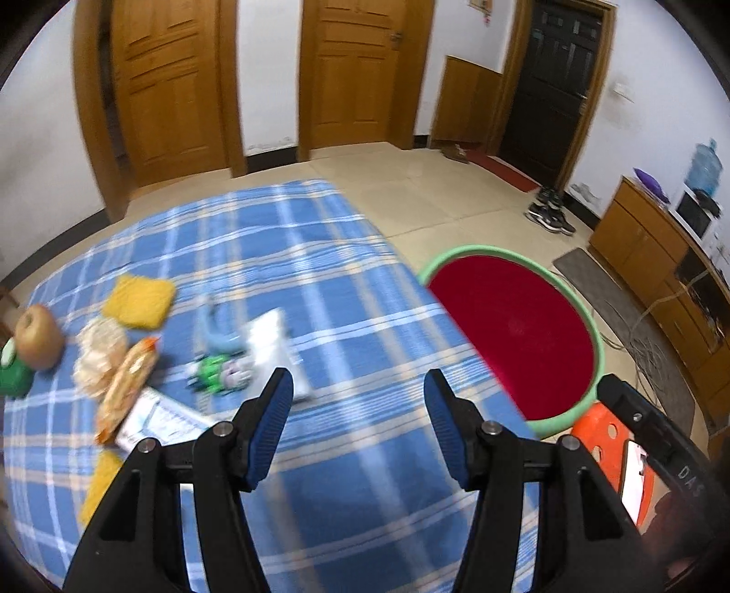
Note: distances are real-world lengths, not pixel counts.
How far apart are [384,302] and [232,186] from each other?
1.609m

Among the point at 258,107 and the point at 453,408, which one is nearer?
the point at 453,408

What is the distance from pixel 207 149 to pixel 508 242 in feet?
6.382

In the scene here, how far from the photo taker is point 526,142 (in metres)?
1.995

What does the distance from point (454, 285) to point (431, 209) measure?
120.0 cm

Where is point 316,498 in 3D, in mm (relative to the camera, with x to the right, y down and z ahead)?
(-28, 121, 140)

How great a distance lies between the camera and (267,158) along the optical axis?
1.567 metres

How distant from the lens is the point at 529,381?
14.76 inches

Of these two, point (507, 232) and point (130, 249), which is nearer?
point (130, 249)

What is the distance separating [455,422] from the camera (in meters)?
0.081

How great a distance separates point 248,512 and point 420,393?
145 millimetres

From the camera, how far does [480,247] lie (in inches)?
12.90

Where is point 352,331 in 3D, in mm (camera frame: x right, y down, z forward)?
(-7, 24, 224)

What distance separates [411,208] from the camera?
1413mm

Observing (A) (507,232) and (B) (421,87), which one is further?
(B) (421,87)

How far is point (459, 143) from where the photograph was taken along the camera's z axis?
7.299ft

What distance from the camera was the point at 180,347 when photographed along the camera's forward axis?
19.6 cm
